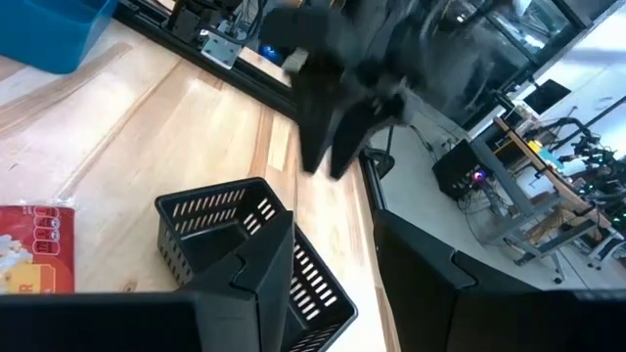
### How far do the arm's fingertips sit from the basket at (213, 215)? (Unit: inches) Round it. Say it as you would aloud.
Eight inches

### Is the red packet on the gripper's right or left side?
Left

